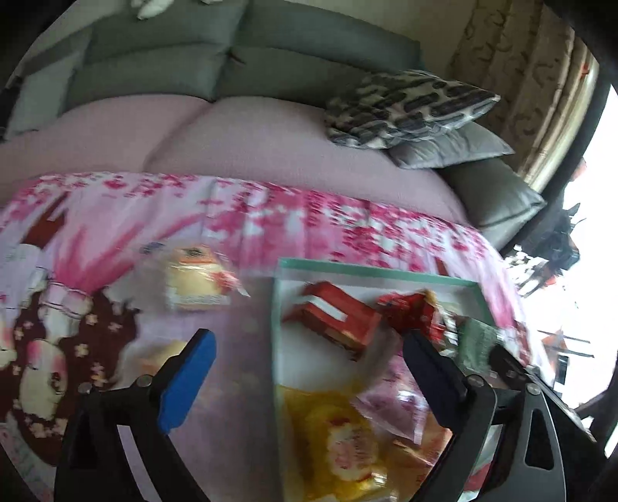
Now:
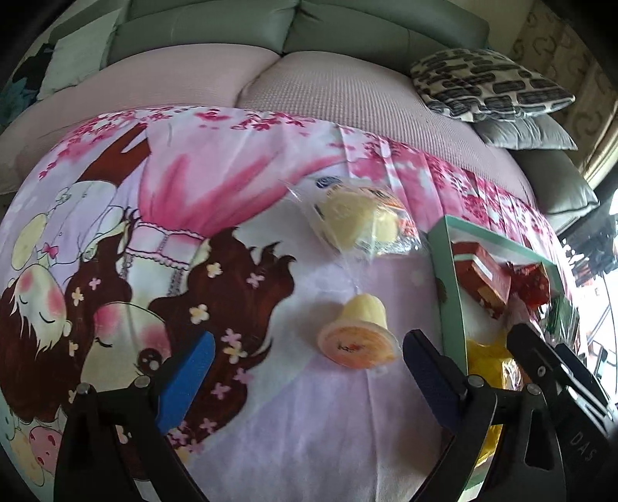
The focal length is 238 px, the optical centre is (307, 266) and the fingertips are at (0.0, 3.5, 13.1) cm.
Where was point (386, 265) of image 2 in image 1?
[221, 314]
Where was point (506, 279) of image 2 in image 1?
[369, 316]
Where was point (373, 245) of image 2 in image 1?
[177, 299]
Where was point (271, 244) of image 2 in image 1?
[128, 299]
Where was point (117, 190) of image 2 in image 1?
[42, 254]
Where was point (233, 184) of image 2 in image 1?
[112, 249]
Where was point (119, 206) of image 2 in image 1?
[42, 267]
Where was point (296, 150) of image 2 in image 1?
[164, 213]
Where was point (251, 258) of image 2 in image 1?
[112, 311]
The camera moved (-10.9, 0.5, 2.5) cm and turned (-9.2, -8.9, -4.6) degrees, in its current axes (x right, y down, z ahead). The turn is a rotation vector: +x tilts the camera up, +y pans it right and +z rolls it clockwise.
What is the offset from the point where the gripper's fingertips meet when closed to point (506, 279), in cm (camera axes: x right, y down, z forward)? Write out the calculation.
Match in image 1: (369, 316)
Lens distortion: too large to triangulate
Depth by eye ≈ 17.0 cm
Right of the camera ≈ 19.3 cm
Down from the camera ≈ 1.3 cm
Offset = (right, down, depth) − fingertips = (19.3, 1.3, 17.0) − (0.0, 3.5, 13.1) = (19.3, -2.2, 3.9) cm
Would closing now pinch that exact spot? no
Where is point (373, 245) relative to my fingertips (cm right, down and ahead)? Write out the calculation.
Match in image 1: (177, 299)
Lens distortion: too large to triangulate
Depth by eye ≈ 14.1 cm
Right of the camera = (x − centre x) × depth / focal length = (373 − 307) × 14.1 / 238 = 3.9 cm
Down from the camera = (y − centre y) × depth / focal length = (245 − 266) × 14.1 / 238 = -1.2 cm
Offset = (right, down, depth) − fingertips = (3.9, -1.2, 14.1) − (0.0, 3.5, 13.1) = (3.9, -4.7, 1.0) cm
Would closing now pinch that exact spot? no
